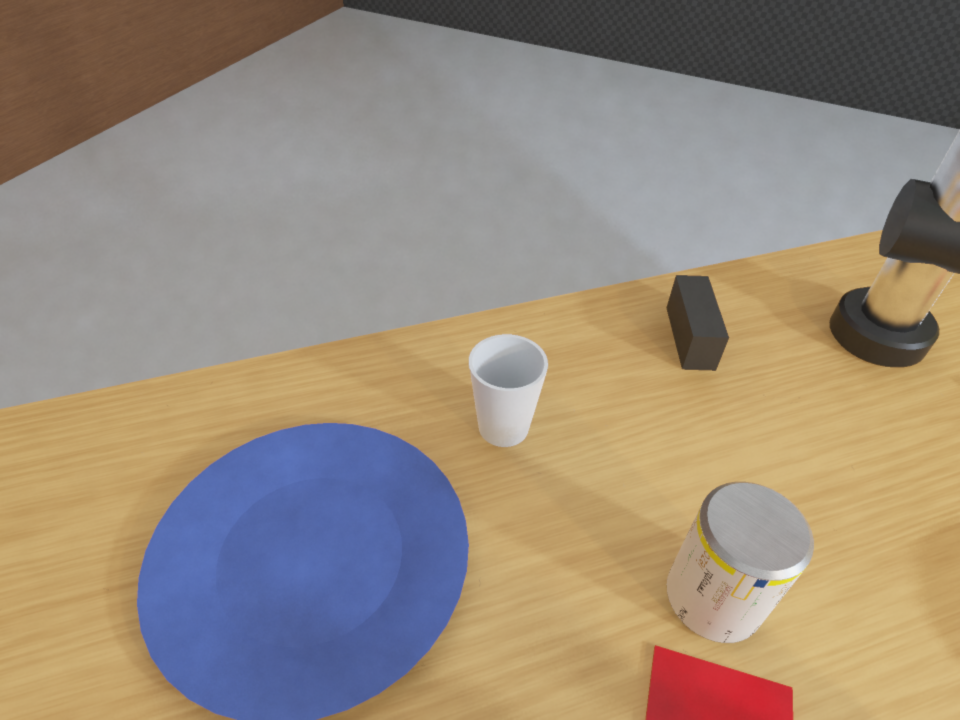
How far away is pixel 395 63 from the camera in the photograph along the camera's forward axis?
3026mm

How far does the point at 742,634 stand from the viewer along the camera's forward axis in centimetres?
48.0

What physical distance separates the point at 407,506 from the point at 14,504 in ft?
1.106

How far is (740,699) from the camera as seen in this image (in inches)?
18.20

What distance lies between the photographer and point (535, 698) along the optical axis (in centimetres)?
46.4

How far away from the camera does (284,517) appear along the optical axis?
1.824 ft

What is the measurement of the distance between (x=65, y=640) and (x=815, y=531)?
1.967 feet

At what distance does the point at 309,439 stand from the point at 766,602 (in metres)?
0.394

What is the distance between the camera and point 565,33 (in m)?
3.119

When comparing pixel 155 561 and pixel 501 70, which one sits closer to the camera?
pixel 155 561

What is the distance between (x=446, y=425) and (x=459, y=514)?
0.108 m

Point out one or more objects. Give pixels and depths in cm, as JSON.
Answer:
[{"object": "plate", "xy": [302, 573], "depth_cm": 52.1}, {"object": "can", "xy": [738, 561], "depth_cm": 42.1}]

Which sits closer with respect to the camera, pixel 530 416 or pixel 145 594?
pixel 145 594

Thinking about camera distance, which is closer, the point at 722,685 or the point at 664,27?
the point at 722,685

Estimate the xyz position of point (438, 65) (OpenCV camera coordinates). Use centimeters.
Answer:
(-19.0, -135.1, 302.0)

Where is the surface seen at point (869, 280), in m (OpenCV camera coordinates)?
(0.476, -0.097, 0.805)

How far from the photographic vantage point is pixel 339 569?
524 millimetres

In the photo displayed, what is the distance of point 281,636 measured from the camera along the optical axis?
486 millimetres
